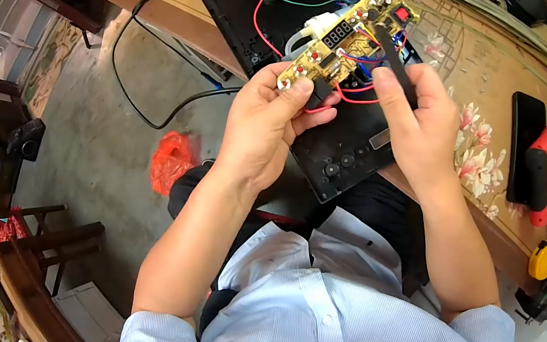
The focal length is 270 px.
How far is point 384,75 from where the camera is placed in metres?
0.191

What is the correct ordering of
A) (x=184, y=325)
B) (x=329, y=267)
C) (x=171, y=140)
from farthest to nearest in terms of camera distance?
(x=171, y=140), (x=329, y=267), (x=184, y=325)

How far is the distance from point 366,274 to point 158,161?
0.990 metres

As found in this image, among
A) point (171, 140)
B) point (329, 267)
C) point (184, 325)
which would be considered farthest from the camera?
point (171, 140)

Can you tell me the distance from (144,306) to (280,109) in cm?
26.5

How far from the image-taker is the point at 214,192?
24.0cm

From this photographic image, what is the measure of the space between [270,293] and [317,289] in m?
0.060

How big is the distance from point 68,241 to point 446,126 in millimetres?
1979

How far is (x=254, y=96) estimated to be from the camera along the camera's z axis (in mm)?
242

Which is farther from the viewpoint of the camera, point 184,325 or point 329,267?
point 329,267

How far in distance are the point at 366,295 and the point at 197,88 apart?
43.60 inches

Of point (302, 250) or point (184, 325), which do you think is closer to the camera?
point (184, 325)

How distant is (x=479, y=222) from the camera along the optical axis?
0.284 m

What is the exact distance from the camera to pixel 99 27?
120.0cm

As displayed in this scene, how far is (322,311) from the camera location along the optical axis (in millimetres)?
277

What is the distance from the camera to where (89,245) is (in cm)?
127.8

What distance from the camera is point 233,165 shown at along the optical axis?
233 mm

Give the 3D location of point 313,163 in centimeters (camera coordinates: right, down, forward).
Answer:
(4.5, -0.9, 30.1)

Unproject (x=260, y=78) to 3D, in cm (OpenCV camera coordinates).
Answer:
(-1.3, -8.9, 24.9)

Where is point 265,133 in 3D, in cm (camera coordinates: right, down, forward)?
(-0.7, -3.2, 22.6)

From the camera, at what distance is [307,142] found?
305 mm

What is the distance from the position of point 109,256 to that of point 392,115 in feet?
5.012
